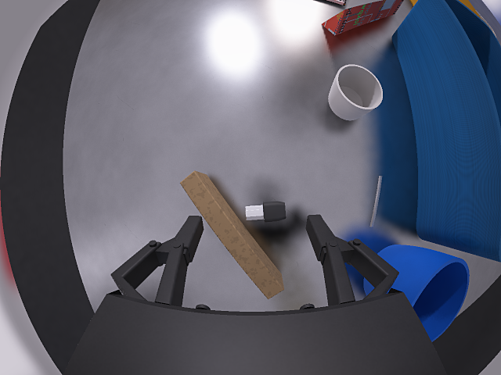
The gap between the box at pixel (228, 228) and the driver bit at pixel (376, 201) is 96 mm.
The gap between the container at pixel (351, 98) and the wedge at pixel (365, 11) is 75 mm.
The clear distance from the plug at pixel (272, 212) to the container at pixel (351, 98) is 98 mm.
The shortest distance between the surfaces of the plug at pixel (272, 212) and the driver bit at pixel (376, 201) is 85 mm.
